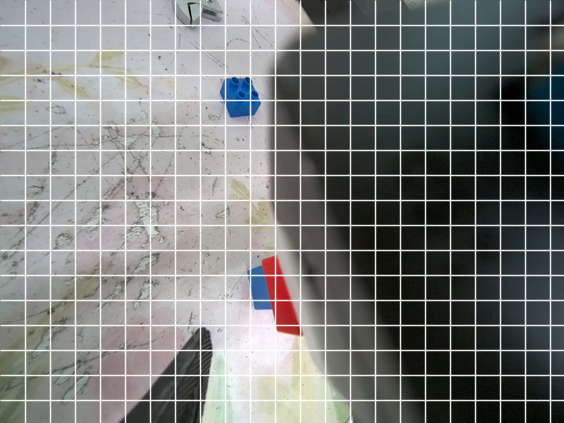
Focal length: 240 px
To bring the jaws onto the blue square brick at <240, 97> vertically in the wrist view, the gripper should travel 7.1 cm up.
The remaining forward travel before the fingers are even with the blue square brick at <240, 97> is 20.0 cm.
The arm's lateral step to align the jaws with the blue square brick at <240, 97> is 3.7 cm left.
